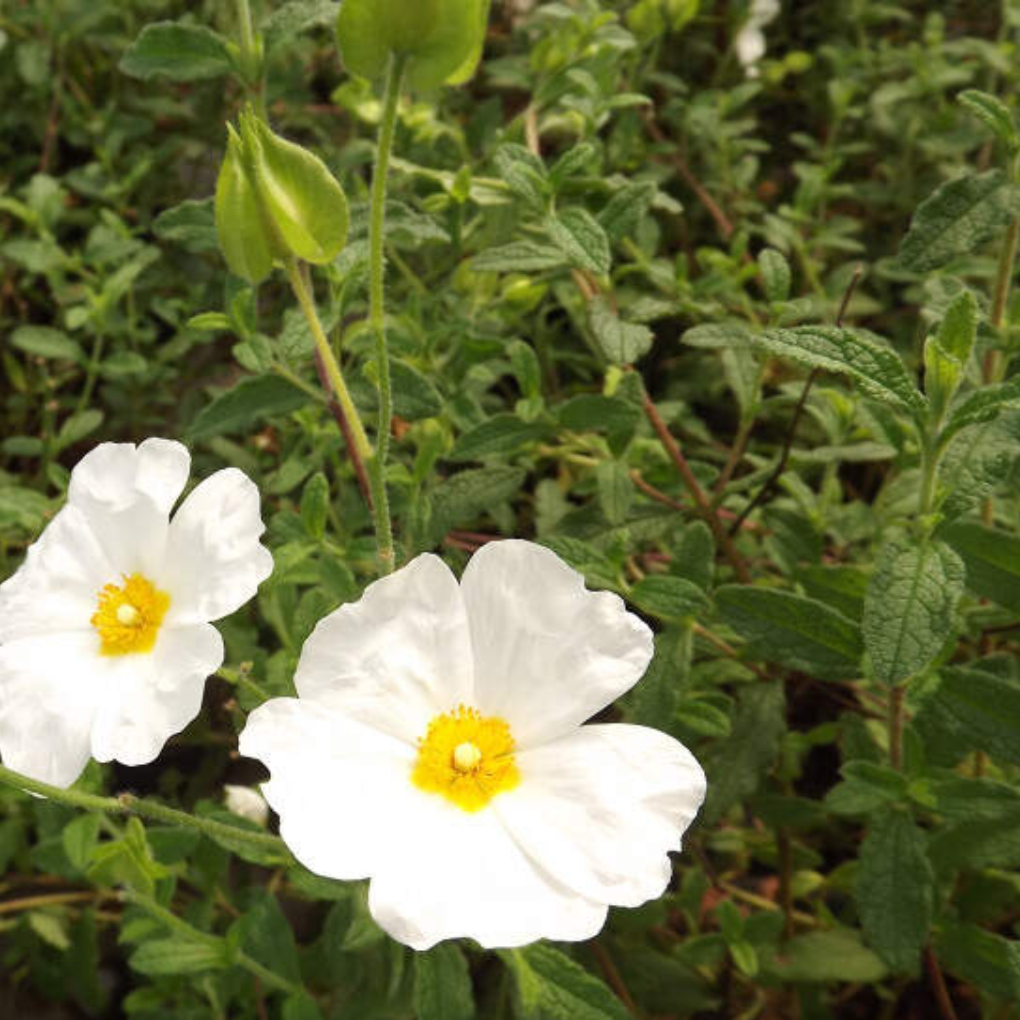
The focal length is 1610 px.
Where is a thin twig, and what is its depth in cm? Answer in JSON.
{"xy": [795, 414], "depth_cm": 22.2}
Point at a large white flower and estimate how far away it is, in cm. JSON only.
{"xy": [476, 752], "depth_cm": 18.3}
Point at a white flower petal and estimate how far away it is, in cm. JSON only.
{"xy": [472, 885], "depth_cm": 16.8}
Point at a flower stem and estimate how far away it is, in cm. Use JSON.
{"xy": [380, 305], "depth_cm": 17.6}
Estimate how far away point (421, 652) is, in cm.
18.1
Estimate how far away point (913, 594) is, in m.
0.18
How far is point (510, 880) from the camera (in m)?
0.17
